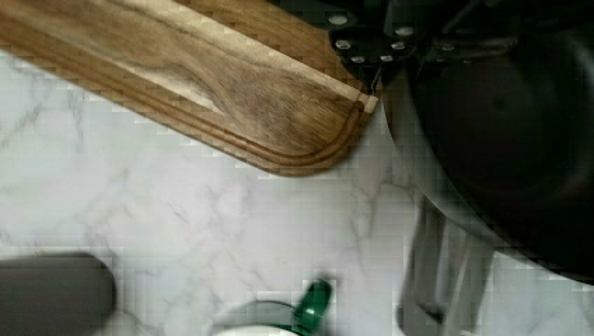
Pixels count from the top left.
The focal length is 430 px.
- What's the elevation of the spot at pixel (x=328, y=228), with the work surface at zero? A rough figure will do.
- Its height is 0 centimetres.
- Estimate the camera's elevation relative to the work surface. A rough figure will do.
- It's 34 centimetres up.
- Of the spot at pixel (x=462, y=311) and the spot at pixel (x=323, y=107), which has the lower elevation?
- The spot at pixel (x=323, y=107) is lower.
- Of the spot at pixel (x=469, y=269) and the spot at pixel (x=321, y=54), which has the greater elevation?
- It's the spot at pixel (x=469, y=269).
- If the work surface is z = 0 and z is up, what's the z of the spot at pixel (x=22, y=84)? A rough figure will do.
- Its height is 0 centimetres.
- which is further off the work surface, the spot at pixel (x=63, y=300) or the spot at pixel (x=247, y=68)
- The spot at pixel (x=63, y=300) is higher.
